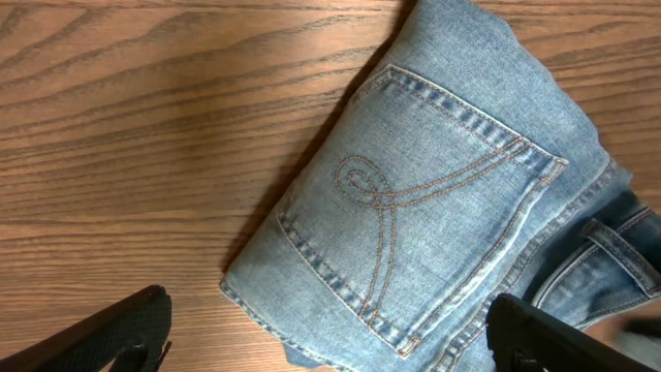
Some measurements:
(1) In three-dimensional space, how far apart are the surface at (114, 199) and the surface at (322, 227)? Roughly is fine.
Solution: 5 inches.
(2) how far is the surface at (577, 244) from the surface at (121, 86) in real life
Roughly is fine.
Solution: 11 inches.
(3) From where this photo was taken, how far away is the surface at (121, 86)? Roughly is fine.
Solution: 7 inches.
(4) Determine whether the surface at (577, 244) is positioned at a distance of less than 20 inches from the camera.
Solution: Yes.
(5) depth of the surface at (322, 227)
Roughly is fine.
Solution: 8 inches.
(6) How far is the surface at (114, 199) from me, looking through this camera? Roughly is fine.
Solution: 8 inches.
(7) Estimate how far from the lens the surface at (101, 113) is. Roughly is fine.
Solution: 8 inches.
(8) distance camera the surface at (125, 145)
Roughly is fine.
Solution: 8 inches.
